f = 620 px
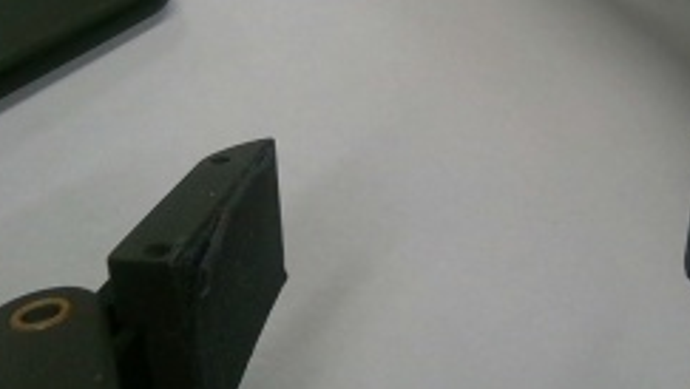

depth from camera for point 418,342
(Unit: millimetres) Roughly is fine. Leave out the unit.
163
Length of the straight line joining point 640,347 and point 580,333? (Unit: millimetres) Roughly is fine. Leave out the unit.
23
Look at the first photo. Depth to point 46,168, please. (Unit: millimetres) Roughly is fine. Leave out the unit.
155
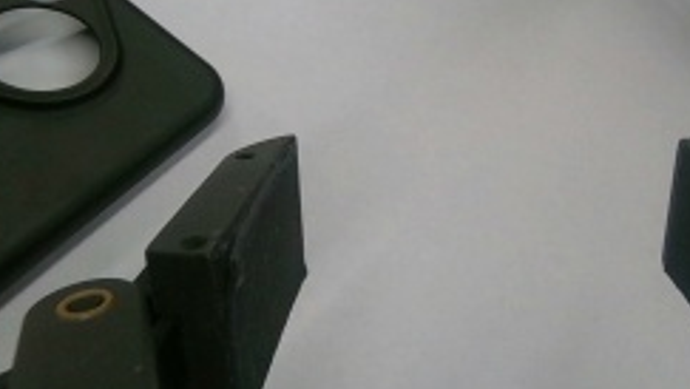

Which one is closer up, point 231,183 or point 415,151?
point 231,183
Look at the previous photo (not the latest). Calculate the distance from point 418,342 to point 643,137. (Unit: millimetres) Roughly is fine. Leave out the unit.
148
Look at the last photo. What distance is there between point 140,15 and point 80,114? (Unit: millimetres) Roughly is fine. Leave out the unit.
40
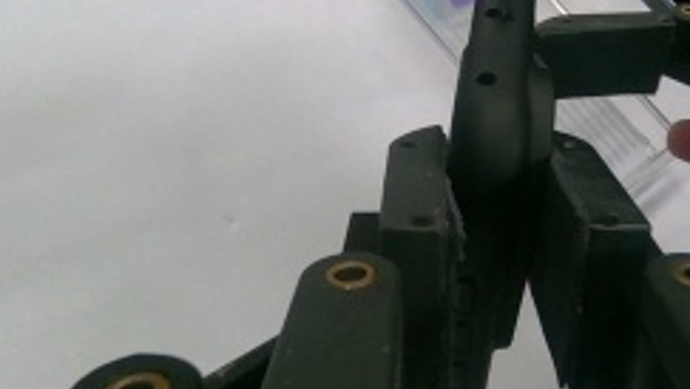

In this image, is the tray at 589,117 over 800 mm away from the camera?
no
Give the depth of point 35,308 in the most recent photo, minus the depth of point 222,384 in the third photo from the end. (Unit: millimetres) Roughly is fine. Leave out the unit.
136
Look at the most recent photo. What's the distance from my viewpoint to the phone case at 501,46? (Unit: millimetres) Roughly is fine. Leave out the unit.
92
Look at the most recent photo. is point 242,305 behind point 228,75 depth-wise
no
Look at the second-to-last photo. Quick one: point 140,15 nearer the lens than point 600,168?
yes
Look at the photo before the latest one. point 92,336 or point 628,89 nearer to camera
point 92,336
